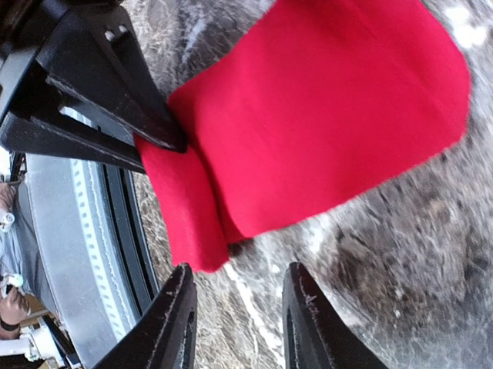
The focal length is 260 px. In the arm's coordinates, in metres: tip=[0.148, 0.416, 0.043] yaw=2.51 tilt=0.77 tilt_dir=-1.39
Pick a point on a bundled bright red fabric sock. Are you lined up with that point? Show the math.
Bundled bright red fabric sock: pixel (337, 94)
Spot straight below the gripper: (287, 250)
Offset right in the image: about 0.022 m
Offset up in the image: about 0.060 m
Image right, in the arm's axes = (cos(yaw), sin(yaw)) = (cos(2.51), sin(2.51)) = (-0.807, 0.590)
Image up, in the arm's axes = (-sin(yaw), cos(yaw)) = (-0.590, -0.807)
Move = offset right * image right + offset up * image up = 0.022 * (-0.807, 0.590) + 0.060 * (-0.590, -0.807) = (-0.053, -0.035) m
Target = tip + move = (0.148, 0.416) + (-0.053, -0.035) = (0.095, 0.381) m
Distance to move = sqrt((-0.053)^2 + (-0.035)^2) = 0.064 m
Lined up (within 0.02 m)? 0.064 >= 0.02, so no
